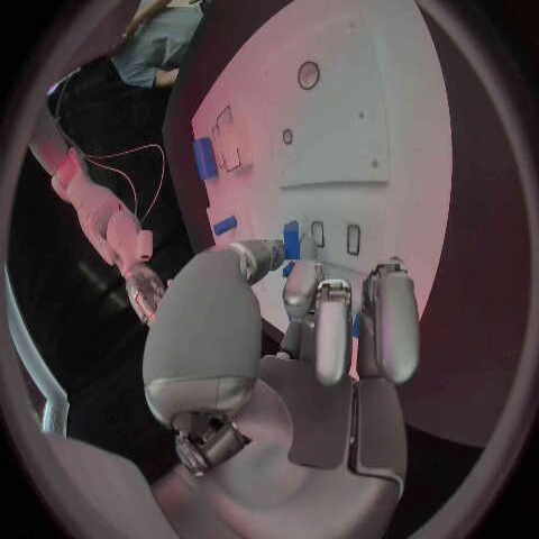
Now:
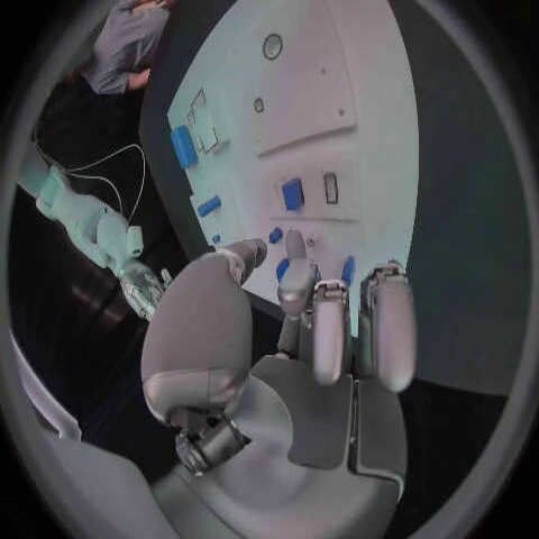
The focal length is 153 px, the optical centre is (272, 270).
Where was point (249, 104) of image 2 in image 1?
[277, 133]
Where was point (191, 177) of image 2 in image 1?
[210, 190]
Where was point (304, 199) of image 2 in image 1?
[324, 243]
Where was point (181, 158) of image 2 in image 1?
[201, 170]
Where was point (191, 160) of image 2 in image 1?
[211, 173]
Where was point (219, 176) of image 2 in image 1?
[238, 198]
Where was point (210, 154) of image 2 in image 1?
[231, 173]
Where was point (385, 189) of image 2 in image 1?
[408, 250]
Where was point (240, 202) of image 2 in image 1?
[257, 229]
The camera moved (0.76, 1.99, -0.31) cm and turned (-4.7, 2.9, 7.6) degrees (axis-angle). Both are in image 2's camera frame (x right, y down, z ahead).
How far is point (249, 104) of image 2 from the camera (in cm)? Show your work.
In image 1: (277, 133)
Lens distortion: too large to triangulate
Estimated depth ≈ 12.7 cm
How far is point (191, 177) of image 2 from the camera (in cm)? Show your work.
In image 1: (210, 190)
Lens distortion: too large to triangulate
Estimated depth ≈ 27.3 cm
